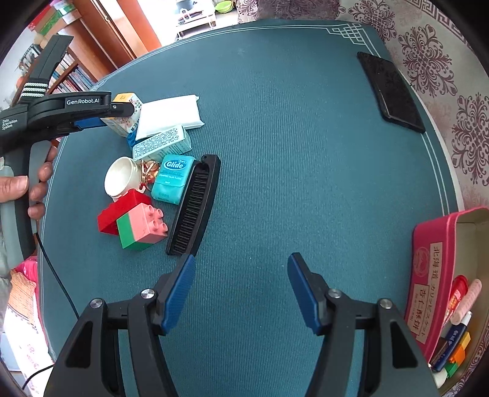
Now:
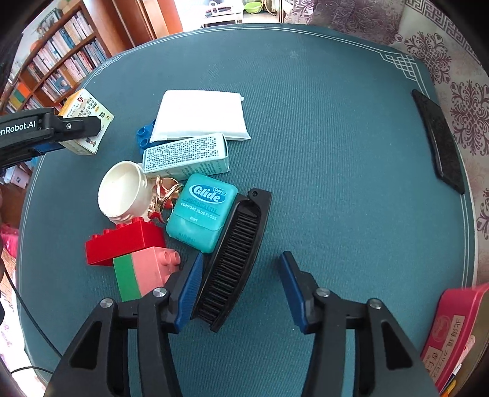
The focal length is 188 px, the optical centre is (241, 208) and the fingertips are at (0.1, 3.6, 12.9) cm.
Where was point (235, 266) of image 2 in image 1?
[195, 207]
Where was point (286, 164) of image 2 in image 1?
[232, 136]
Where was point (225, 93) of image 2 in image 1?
[183, 97]
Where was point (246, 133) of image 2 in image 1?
[200, 121]
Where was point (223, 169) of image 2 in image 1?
[186, 148]
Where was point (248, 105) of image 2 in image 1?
[203, 101]
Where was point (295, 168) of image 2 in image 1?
[239, 137]
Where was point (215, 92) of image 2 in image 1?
[176, 98]
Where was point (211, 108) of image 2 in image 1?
[174, 109]
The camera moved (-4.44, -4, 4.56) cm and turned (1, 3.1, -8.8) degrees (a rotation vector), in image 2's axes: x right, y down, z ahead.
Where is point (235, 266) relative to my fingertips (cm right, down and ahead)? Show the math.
Same point in image 1: (195, 207)
Lens distortion: small
With the camera's turn undone = (195, 207) rotated by (-1, -3.1, 8.8) degrees = (185, 202)
Parallax in y = 202 - 266 = -64 px
Pixels from centre = 202 - 208 = -6 px
Depth = (focal length * move down - pixels from centre * move ahead) / parallax = (188 * (-4) - (-6) * 4.56) / (-64) = (-752 - (-27.36)) / (-64) = -724.64 / (-64) = 11.3 cm
Right of the camera = (x - centre x) * depth / focal length = (235 - 241) * 11.3 / 188 = -0.4 cm
Down from the camera = (y - centre y) * depth / focal length = (266 - 208) * 11.3 / 188 = 3.5 cm
Offset = (right, down, depth) - fingertips = (-0.4, 3.5, 11.3) - (0.1, 3.6, 12.9) = (-0.5, -0.1, -1.6) cm
Between the fingers? yes
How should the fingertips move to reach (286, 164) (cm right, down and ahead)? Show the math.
Same point in image 1: (232, 136)
Lens distortion: small
With the camera's turn undone = (232, 136) rotated by (-1, -3.1, 8.8) degrees = (233, 138)
Parallax in x = 233 - 286 = -53 px
Pixels from centre = 233 - 241 = -8 px
Depth = (focal length * move right - pixels from centre * move ahead) / parallax = (188 * (-4.44) - (-8) * 4.56) / (-53) = (-834.72 - (-36.48)) / (-53) = -798.24 / (-53) = 15.1 cm
Right of the camera ~ 3.8 cm
Down from the camera ~ -3.7 cm
Offset = (right, down, depth) - fingertips = (3.8, -3.7, 15.1) - (0.1, 3.6, 12.9) = (3.7, -7.3, 2.2) cm
Between the fingers? no
